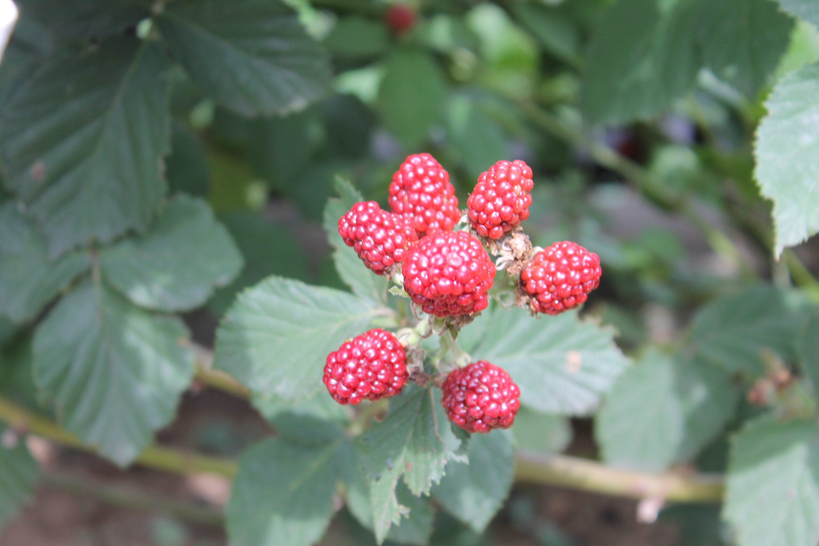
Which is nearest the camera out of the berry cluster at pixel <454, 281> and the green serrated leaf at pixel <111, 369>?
The berry cluster.
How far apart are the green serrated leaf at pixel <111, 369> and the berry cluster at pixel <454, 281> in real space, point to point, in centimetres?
12.6cm.
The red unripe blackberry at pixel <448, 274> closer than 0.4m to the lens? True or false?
True.
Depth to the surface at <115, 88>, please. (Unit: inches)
9.9in.
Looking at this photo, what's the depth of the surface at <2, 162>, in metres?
0.247m.
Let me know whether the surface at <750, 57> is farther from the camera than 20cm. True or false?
True.
